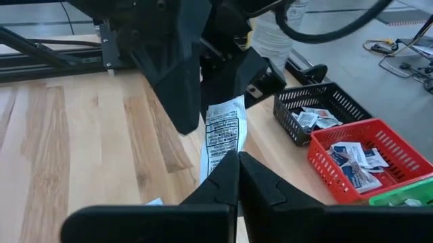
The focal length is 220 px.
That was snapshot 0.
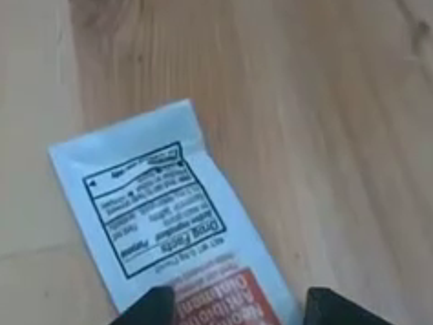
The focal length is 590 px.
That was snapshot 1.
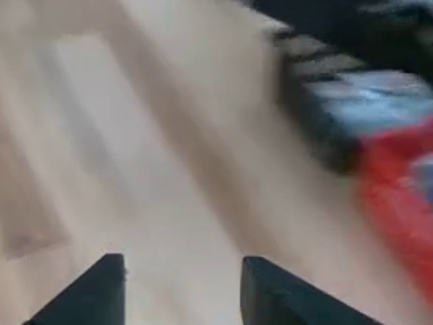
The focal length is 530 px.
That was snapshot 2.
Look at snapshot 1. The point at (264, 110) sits 3.8 inches from the camera.
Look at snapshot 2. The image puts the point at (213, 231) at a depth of 13.5 inches.
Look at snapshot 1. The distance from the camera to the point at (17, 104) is 3.8 inches.
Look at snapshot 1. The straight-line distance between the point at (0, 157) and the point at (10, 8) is 1.1 inches.
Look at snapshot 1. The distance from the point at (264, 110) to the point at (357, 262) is 1.1 inches.
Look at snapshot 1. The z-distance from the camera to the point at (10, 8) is 4.1 inches.
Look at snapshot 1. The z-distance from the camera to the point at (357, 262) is 3.4 inches.
